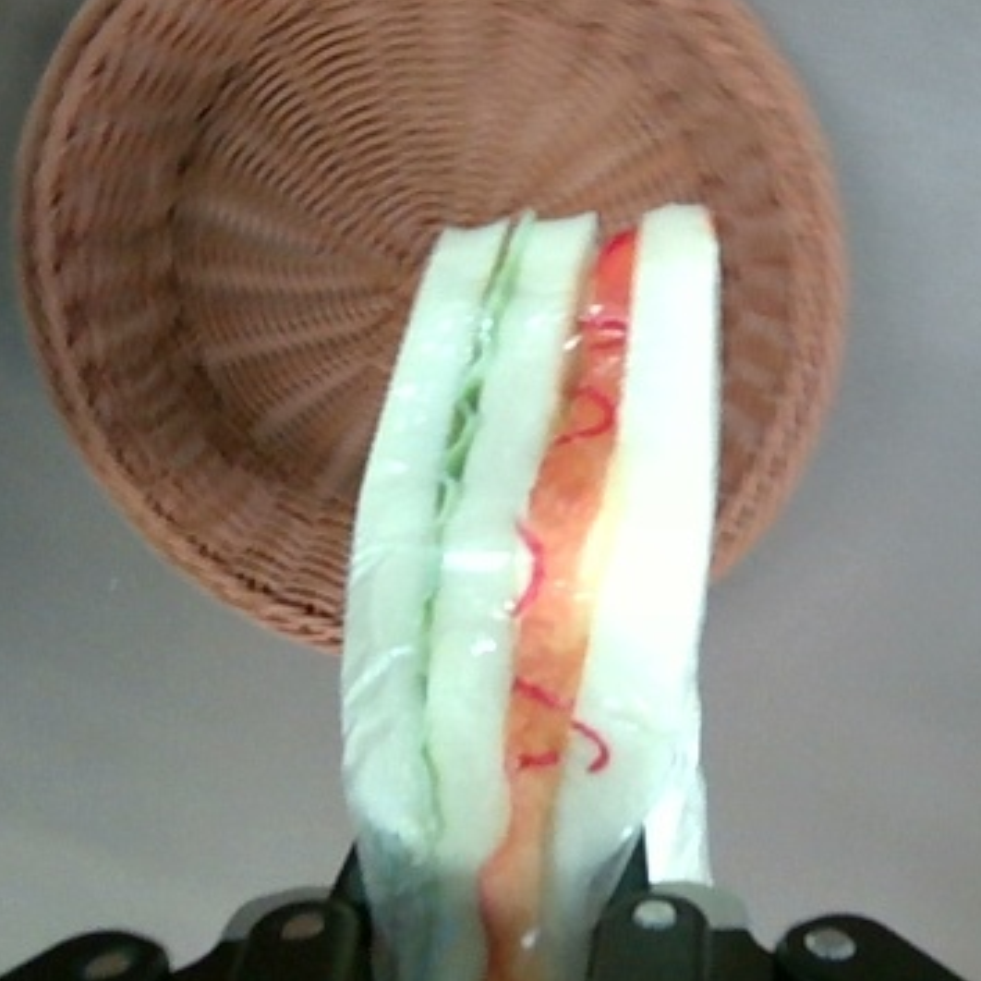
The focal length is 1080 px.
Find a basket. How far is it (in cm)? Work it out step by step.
Location: (375, 45)
Opposite edges: (26, 310), (822, 151)
Size in the image = √((822 - 26)² + (310 - 151)²) = 812 px
Actual size ≈ 28.8 cm
Distance = focal length · actual size / size in the image = 1080 · 28.8 / 812 = 38.3 cm
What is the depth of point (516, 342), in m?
0.16
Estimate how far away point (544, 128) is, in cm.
39.6
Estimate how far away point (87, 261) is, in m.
0.39
